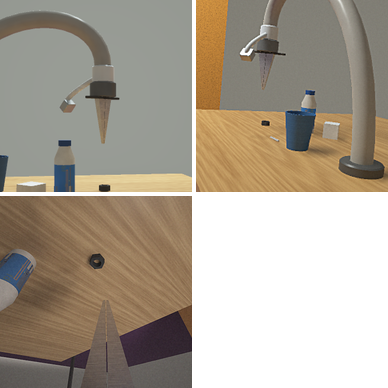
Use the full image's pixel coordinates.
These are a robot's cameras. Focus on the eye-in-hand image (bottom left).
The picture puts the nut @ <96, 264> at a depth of 9.7 inches.
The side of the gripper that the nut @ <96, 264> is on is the left.
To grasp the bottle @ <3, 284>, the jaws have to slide left.
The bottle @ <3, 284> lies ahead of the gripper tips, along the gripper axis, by 1.2 inches.
